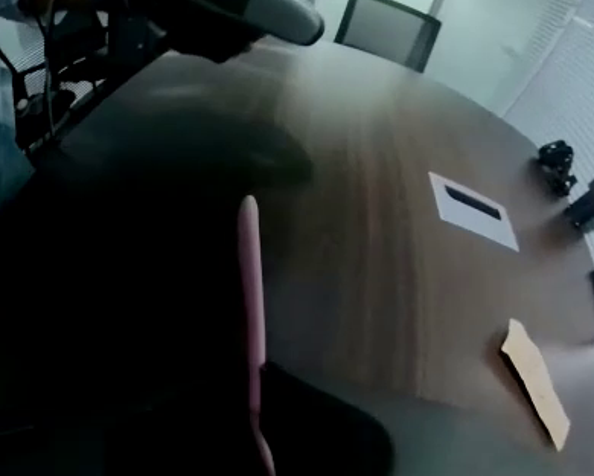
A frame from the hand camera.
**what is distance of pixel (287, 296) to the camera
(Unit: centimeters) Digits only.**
18.3

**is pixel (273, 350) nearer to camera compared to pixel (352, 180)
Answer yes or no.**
Yes.

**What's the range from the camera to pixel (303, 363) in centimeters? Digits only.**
16.0

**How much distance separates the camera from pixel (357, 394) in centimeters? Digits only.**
15.6

